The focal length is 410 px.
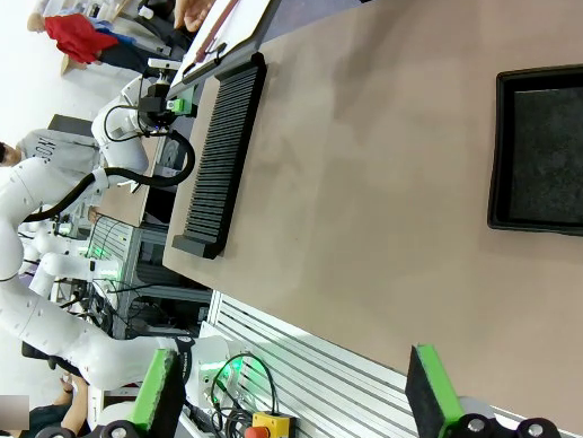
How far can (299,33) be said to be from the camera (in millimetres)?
827

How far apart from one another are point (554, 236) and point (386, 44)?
413 millimetres

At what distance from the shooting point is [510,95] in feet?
1.385

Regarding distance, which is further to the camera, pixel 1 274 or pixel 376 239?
pixel 1 274

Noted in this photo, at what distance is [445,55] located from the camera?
52.6 cm

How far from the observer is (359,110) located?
0.642 meters

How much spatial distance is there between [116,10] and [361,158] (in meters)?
4.090

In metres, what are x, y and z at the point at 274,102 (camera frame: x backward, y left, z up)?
(-0.838, 0.035, 0.248)

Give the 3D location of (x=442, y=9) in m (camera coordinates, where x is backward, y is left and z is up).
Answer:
(-0.541, -0.234, 0.325)

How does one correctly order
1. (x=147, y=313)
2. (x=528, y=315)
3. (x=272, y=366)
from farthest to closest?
(x=147, y=313) → (x=272, y=366) → (x=528, y=315)

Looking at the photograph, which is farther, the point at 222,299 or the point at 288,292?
the point at 222,299

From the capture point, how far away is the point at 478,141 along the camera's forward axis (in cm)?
46.6

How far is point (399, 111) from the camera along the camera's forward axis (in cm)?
57.5

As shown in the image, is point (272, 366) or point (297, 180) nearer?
point (297, 180)

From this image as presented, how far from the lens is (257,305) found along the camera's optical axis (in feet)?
2.419

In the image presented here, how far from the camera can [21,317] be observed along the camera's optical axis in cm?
67.9

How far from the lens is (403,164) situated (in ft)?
1.816

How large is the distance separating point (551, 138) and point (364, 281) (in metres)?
0.316

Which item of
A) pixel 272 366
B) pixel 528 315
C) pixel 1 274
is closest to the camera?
pixel 528 315

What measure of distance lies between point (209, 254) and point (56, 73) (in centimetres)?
451.6

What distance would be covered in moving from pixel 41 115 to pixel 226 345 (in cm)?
437.3

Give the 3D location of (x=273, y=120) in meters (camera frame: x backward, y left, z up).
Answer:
(-0.827, 0.037, 0.206)

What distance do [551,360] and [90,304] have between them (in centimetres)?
235.3
